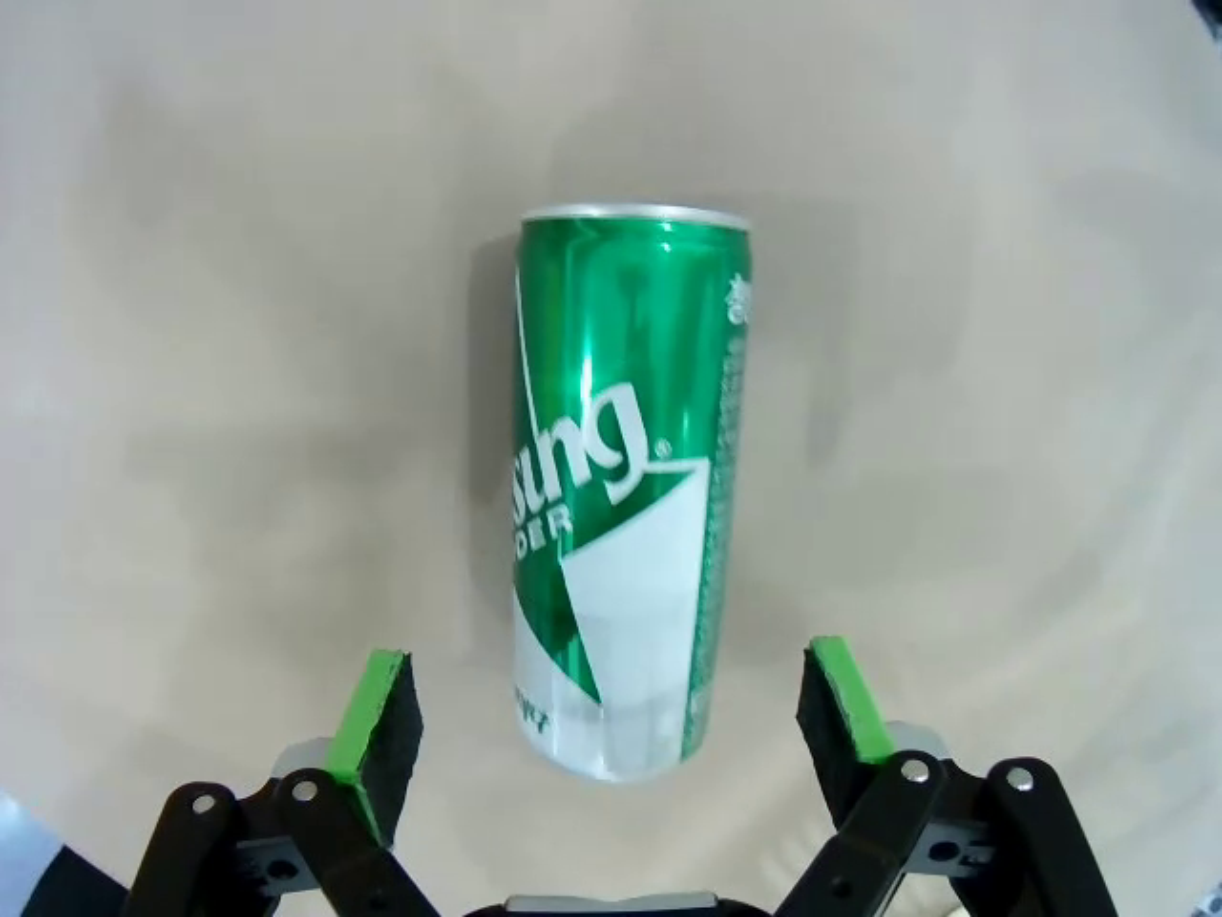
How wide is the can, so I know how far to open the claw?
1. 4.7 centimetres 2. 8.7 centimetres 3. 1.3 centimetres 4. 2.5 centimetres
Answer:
1
